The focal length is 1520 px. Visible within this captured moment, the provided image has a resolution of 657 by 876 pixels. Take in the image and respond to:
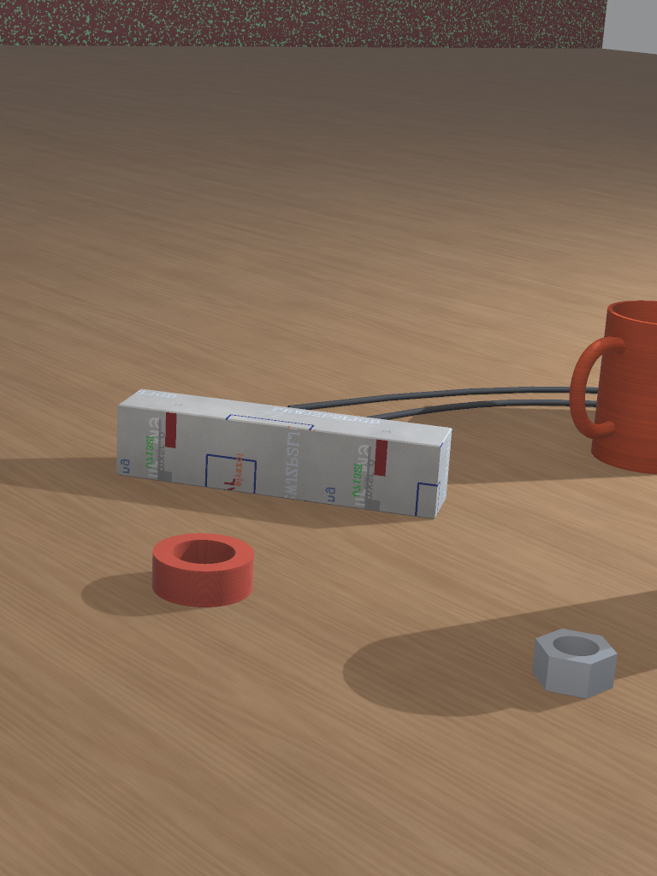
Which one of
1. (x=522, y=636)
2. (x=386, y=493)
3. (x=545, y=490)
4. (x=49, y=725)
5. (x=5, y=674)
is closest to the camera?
(x=49, y=725)

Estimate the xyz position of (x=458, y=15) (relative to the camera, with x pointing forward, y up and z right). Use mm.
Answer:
(5659, 1571, 482)

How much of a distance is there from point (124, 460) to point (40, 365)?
0.844ft

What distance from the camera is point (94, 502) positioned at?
0.872 metres

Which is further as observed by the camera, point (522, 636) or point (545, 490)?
point (545, 490)

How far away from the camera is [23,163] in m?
2.153

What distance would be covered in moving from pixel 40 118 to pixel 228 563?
210.6 centimetres

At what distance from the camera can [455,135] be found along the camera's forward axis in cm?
281.8

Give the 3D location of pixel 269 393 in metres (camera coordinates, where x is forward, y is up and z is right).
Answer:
(1.108, 0.033, -0.043)

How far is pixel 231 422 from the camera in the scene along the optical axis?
890mm

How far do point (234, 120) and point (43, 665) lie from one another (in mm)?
2293

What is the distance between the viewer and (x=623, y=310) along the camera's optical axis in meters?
1.010

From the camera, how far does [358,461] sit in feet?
2.878

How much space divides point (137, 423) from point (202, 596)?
0.193 m

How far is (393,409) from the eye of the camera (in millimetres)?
1086

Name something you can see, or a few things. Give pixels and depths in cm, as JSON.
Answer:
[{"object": "box", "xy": [284, 452], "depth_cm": 88.7}]

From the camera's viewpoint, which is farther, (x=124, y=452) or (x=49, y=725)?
(x=124, y=452)

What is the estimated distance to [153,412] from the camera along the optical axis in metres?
0.900
